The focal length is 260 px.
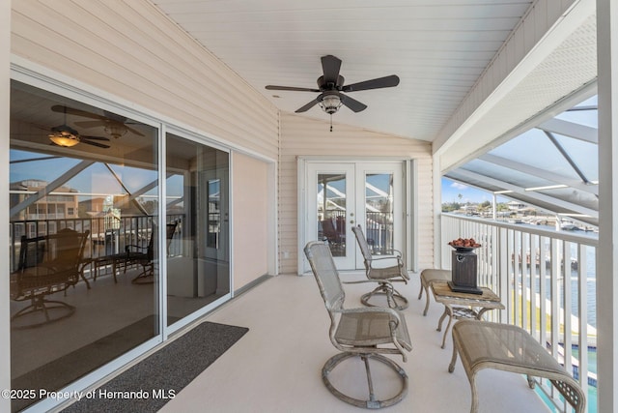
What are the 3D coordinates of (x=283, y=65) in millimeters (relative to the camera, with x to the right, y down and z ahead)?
(-316, -1738, 3174)

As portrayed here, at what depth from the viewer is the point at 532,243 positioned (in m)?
2.14

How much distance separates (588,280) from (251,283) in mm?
3861

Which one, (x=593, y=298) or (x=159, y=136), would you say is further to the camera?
(x=159, y=136)

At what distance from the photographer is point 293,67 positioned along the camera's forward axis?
3195mm

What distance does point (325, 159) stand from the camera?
4926mm

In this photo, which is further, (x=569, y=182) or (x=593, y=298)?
(x=569, y=182)

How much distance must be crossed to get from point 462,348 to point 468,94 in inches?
114

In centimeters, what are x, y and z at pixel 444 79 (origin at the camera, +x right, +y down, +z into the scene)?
(155, -144, 293)

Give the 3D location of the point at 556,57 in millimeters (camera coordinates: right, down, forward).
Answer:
(1977, -1187, 2055)

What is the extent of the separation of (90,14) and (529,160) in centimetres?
665

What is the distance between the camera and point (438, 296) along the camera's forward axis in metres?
2.33

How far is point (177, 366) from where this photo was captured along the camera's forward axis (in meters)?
2.15

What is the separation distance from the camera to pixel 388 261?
5090 millimetres

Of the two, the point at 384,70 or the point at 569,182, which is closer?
the point at 384,70

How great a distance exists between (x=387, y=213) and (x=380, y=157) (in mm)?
1104

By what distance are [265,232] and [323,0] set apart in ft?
11.8

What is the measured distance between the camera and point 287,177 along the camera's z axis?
498cm

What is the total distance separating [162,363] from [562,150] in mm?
5971

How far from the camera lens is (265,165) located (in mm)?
4855

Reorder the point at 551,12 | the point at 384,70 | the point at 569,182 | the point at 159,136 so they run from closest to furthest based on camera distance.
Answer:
the point at 551,12
the point at 159,136
the point at 384,70
the point at 569,182

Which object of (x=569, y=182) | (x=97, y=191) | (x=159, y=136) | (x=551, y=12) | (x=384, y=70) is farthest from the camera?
(x=569, y=182)

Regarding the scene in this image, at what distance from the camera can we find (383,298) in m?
3.74
